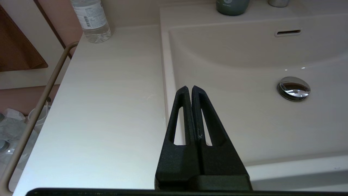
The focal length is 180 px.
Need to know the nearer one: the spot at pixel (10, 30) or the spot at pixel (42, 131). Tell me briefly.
Looks like the spot at pixel (42, 131).

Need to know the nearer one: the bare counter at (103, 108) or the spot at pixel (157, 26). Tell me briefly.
Looks like the bare counter at (103, 108).

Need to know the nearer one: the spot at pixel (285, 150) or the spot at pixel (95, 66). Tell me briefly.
Looks like the spot at pixel (285, 150).

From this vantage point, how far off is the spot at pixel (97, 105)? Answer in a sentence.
It's about 339 mm away.

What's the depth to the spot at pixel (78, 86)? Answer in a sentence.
It's roughly 372 mm from the lens.

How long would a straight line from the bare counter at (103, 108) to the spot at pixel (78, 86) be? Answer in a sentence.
I get 92 mm.

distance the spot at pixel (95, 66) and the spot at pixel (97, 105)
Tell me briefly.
Around 117 mm, point to point.

